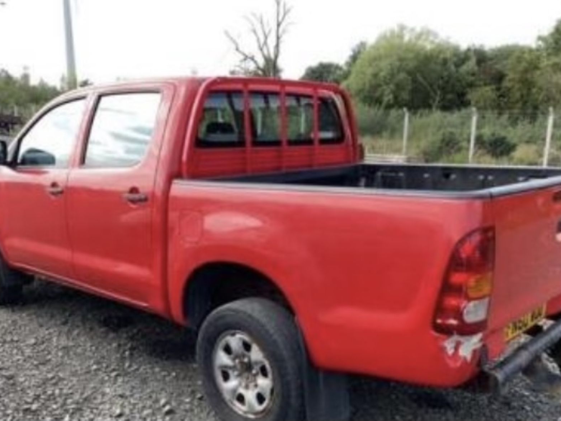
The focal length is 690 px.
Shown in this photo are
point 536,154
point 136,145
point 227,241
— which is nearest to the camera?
point 227,241

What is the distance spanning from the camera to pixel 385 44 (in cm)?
5368

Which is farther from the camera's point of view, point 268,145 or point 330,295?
point 268,145

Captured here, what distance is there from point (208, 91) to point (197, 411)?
1.82 metres

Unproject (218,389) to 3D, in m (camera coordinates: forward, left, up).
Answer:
(3.67, 0.33, -0.95)

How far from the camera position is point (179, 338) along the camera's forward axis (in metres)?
4.97

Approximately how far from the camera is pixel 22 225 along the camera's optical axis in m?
5.08

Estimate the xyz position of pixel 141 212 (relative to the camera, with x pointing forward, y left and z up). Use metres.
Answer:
(3.93, 0.79, -0.01)

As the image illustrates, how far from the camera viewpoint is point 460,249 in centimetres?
267

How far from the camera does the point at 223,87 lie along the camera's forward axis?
4131 millimetres

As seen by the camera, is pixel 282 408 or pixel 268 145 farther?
pixel 268 145

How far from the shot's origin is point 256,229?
10.8 feet

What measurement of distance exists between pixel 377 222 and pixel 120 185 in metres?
1.82

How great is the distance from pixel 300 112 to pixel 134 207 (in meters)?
1.49

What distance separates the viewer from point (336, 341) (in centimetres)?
309

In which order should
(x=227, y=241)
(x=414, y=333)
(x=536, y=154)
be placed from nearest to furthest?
(x=414, y=333)
(x=227, y=241)
(x=536, y=154)

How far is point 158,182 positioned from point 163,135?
0.28 metres

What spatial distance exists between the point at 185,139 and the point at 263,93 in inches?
32.3

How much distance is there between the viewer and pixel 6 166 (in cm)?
524

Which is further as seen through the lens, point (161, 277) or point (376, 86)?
point (376, 86)

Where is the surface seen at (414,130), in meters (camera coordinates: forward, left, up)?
(22.84, -4.45, 2.65)

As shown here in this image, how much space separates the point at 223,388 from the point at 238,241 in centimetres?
83

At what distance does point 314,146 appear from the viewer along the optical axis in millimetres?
4940
